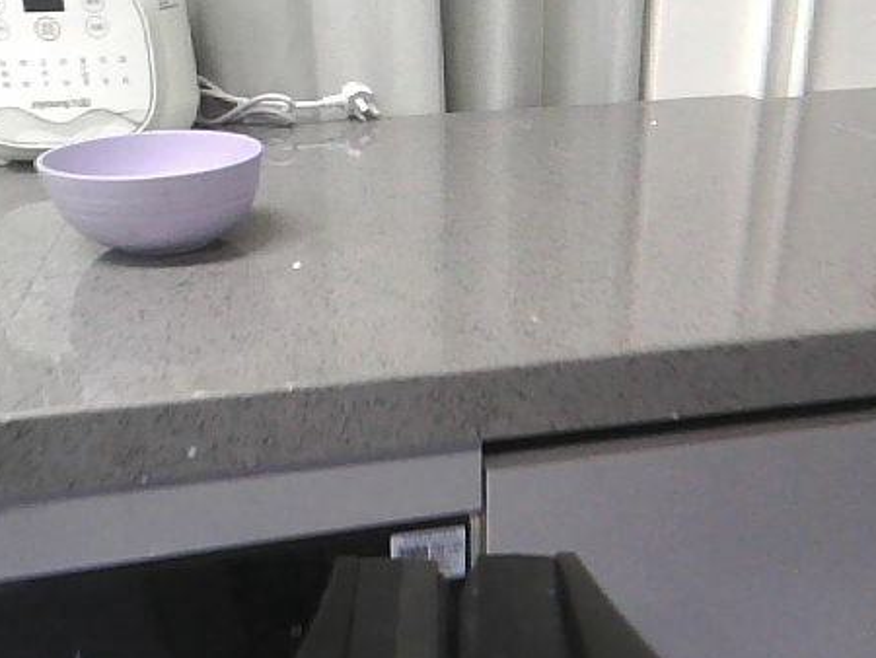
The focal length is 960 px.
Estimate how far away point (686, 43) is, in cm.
105.0
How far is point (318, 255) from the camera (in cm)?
59.0
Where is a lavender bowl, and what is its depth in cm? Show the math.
Pixel: (146, 191)
Edges: (47, 192), (255, 192)
Size in pixels = 255 - 47 = 208 px
Real size ≈ 11.7 cm
Distance = focal length * real size / size in pixels = 960 * 11.7 / 208 = 54.0 cm
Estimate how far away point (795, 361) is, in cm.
47.7
